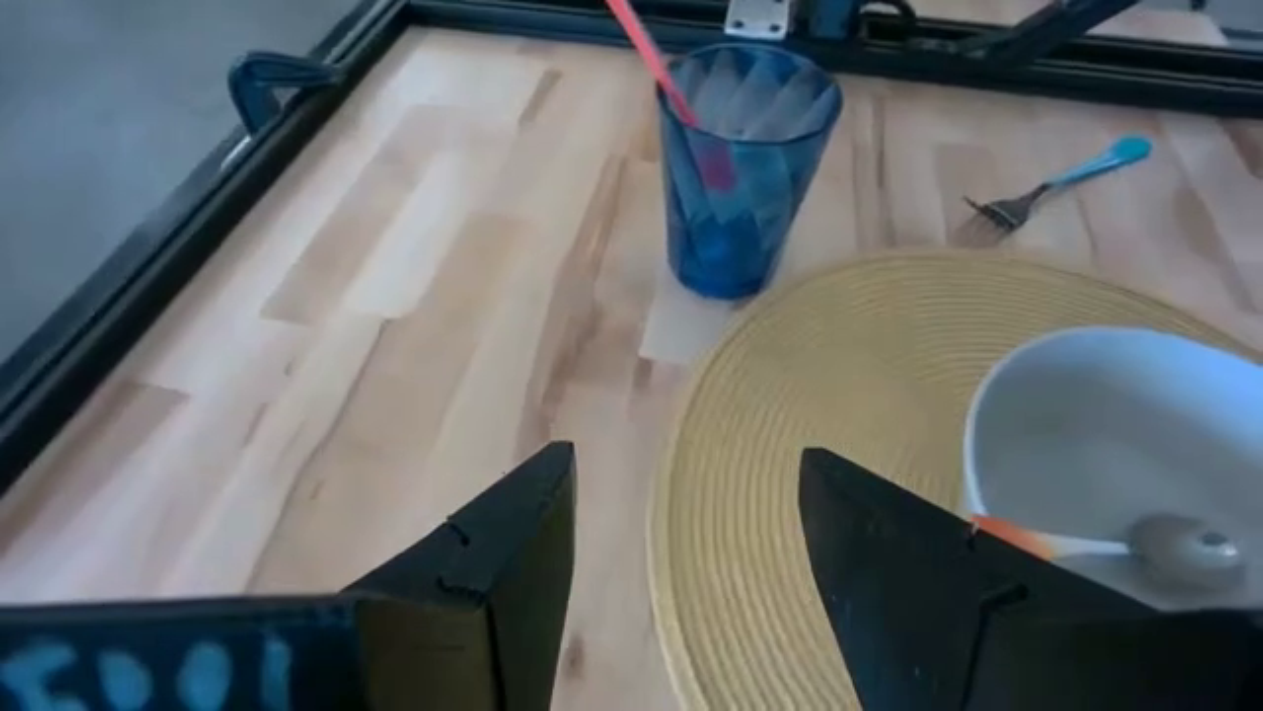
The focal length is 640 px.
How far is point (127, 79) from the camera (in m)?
2.11
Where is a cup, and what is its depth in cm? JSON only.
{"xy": [764, 97], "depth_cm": 33.3}
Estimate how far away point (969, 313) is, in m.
0.37
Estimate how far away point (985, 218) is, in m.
0.42
